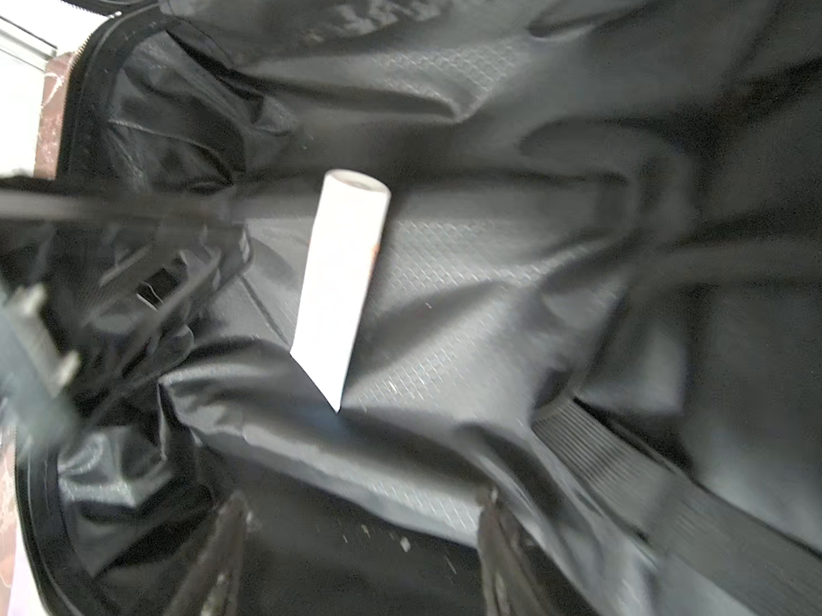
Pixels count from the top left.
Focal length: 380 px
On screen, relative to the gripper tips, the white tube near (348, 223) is higher.
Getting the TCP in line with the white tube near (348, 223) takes 0.1 cm to the left and 3.8 cm up.
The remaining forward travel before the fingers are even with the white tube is 10.7 cm.
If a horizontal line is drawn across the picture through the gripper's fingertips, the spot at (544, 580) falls below it.
